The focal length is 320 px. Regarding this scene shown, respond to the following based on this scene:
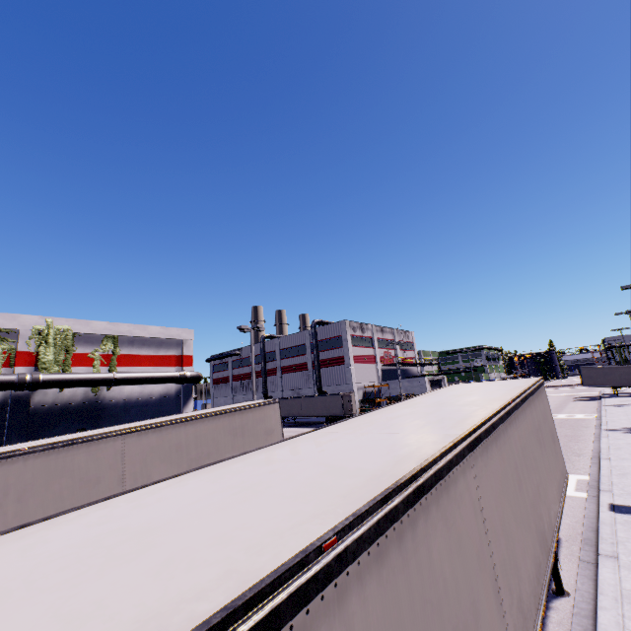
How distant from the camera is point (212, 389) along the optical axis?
74000 mm

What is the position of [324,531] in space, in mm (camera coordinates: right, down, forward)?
(59, 1360, 1983)

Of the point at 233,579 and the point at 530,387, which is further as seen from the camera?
the point at 530,387

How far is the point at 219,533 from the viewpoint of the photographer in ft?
7.07

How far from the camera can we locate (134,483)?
11.4 meters

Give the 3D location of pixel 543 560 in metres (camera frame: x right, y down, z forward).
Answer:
(3.78, 4.05, 5.22)

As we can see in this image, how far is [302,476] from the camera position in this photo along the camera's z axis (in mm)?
3152

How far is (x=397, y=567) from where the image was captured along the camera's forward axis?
231 cm

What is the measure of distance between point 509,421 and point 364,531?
15.3ft

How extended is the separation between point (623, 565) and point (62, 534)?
10.3m

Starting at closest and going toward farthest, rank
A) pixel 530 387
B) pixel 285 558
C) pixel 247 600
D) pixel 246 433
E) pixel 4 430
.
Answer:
pixel 247 600, pixel 285 558, pixel 530 387, pixel 246 433, pixel 4 430

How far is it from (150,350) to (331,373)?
99.7ft

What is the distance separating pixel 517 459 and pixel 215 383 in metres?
74.8

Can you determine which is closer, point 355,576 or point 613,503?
point 355,576

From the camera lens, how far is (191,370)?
28734mm

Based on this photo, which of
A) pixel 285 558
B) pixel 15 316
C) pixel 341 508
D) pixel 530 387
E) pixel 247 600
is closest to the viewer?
pixel 247 600

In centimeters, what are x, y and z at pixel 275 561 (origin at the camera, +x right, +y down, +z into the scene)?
(-22, 135, 173)

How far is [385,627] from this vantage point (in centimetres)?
207

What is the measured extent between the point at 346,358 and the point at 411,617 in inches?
1870

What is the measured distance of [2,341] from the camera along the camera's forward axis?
792 inches

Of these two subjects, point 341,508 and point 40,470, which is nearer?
point 341,508

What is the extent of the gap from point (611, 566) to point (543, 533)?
9.56 feet

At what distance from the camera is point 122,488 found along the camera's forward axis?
36.5 ft
